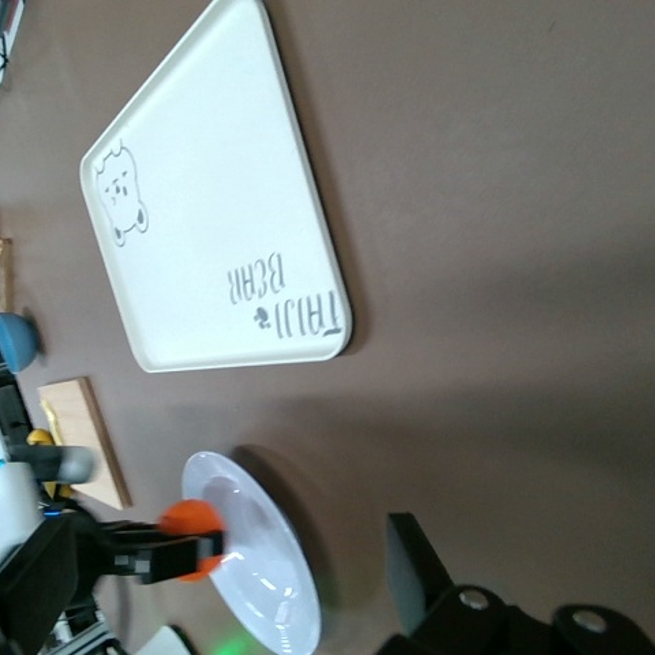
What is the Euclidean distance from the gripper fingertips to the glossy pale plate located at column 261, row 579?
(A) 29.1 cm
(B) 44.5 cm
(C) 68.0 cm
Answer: (B)
